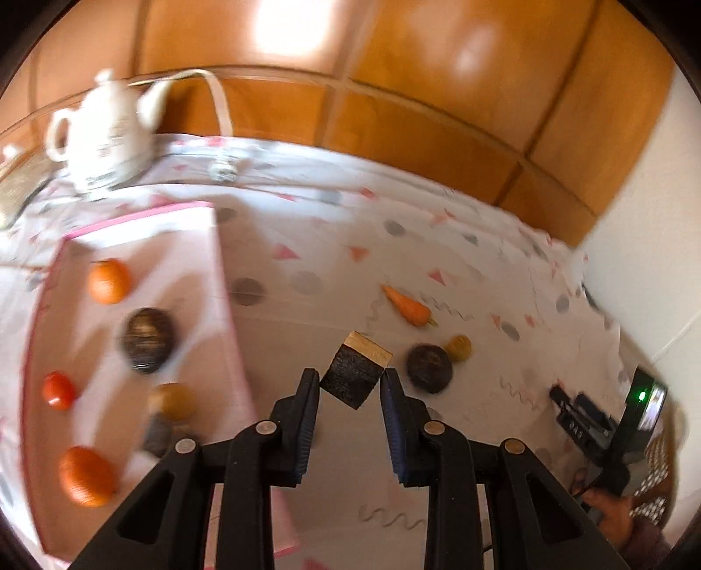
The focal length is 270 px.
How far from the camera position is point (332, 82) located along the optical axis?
31.5cm

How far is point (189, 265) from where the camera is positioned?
0.21m

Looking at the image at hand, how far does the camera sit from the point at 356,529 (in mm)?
127

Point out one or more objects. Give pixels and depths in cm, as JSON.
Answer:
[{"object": "small yellow-brown fruit", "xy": [458, 348], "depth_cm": 22.9}, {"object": "dark round fruit", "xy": [430, 367], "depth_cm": 20.2}, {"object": "cloth-covered bench", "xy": [332, 280], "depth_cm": 25.7}, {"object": "carrot", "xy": [407, 305], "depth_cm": 25.2}, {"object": "pink-rimmed tray", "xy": [221, 280], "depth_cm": 18.1}]

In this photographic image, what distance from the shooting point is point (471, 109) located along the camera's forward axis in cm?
33.7

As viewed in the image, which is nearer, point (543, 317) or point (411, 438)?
point (411, 438)

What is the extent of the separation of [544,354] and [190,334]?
15.81 inches

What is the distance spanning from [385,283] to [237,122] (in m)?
0.36

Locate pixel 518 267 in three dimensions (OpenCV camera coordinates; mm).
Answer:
(287, -63, 386)

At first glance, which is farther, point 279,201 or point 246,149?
point 246,149

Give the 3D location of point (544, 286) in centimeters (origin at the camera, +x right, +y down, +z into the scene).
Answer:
(31.0, -2.8, 34.2)

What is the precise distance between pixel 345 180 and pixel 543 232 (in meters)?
0.47

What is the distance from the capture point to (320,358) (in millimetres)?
202

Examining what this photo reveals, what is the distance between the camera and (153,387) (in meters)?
0.14

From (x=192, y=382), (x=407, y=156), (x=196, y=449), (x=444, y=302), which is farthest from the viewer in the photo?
(x=407, y=156)

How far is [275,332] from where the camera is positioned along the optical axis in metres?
0.20

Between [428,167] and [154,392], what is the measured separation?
0.51m

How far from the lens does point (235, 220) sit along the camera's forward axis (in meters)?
0.27
